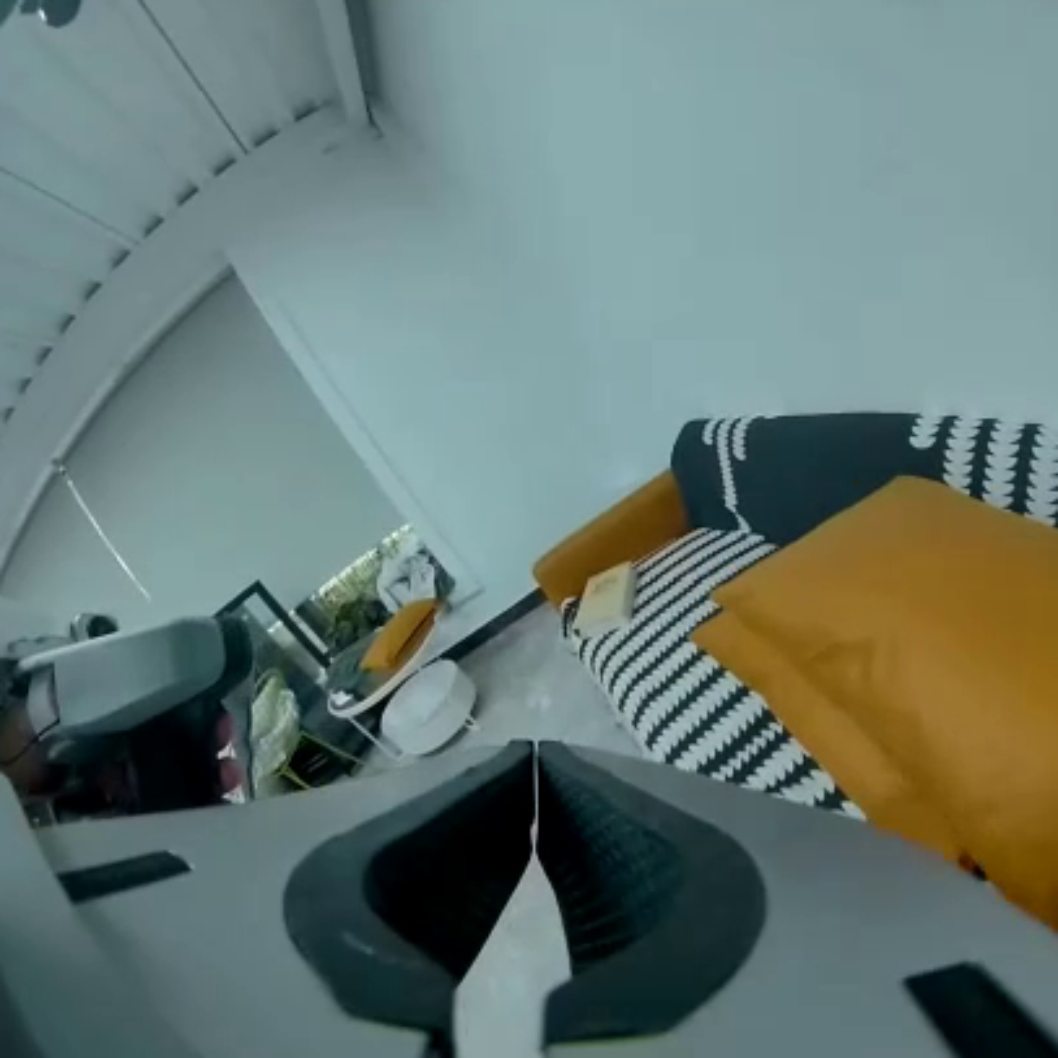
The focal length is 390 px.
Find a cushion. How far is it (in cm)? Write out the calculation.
Location: (404, 632)
Edge pixels: (369, 669), (435, 603)
Span in pixels = √((435 - 369)² + (669 - 603)²) = 93 px
Real span ≈ 35.9 cm
Distance = focal length × real span / span in pixels = 390 × 35.9 / 93 = 150.5 cm
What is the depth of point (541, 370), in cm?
178.2
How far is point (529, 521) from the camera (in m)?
1.985
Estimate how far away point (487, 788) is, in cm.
8.5
